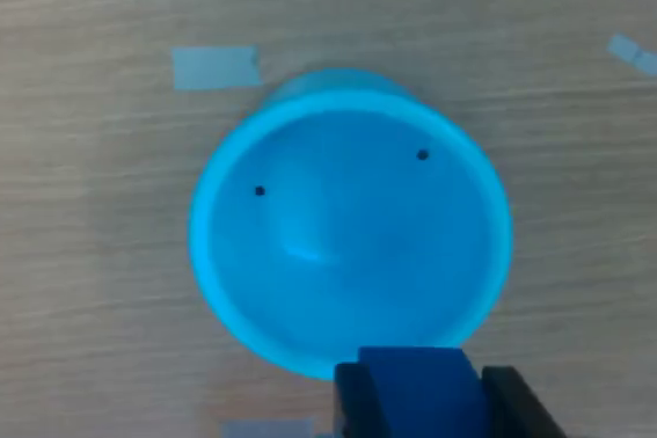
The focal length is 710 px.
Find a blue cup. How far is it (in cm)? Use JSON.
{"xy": [351, 226], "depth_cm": 29.2}
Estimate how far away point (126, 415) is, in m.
0.336
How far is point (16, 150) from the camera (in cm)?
29.3
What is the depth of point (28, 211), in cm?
30.2
